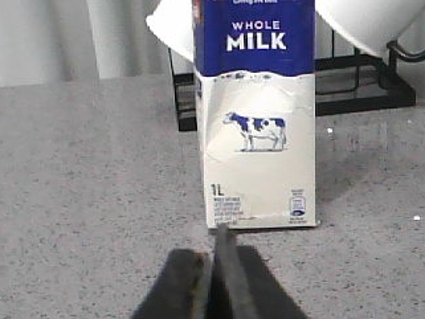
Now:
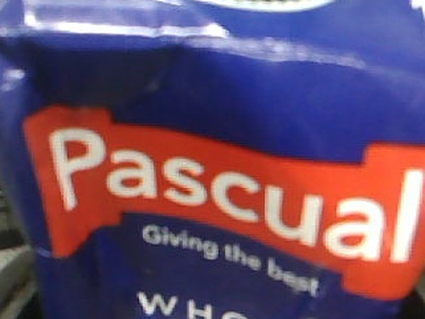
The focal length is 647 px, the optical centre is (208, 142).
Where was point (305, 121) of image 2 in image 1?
moved
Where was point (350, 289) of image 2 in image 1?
moved
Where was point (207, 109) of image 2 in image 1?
moved
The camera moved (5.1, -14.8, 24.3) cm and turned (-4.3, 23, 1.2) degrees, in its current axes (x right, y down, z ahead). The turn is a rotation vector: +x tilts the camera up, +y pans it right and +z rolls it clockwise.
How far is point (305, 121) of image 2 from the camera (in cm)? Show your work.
In image 1: it moved, so can't triangulate
Depth by eye ≈ 6.4 cm
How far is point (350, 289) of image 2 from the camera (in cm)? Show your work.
In image 1: it moved, so can't triangulate
Depth by eye ≈ 7.8 cm
